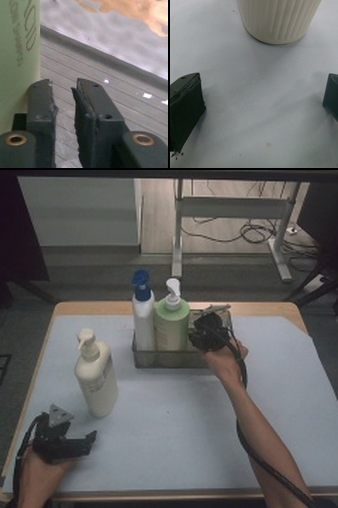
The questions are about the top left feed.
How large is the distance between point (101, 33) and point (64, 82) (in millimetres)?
51

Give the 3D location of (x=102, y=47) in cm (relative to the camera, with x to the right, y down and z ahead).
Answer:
(1.5, -3.2, 22.4)

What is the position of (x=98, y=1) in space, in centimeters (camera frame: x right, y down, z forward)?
(1.0, -6.1, 18.8)

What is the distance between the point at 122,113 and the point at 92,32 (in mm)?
73

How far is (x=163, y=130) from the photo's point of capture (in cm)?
19.9

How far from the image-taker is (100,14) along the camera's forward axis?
197 millimetres

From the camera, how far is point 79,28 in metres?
0.218

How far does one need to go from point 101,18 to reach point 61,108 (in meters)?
0.076

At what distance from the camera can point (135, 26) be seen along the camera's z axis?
0.634ft

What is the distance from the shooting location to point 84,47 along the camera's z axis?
22.7 centimetres

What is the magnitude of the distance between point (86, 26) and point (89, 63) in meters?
0.031

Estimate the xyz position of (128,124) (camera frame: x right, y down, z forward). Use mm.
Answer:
(33, 30, 196)

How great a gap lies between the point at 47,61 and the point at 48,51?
0.033 feet

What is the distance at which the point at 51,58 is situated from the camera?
0.710 feet

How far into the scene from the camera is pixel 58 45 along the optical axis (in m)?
0.225

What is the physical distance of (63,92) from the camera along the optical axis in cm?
20.1

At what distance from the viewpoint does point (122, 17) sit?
19.1cm
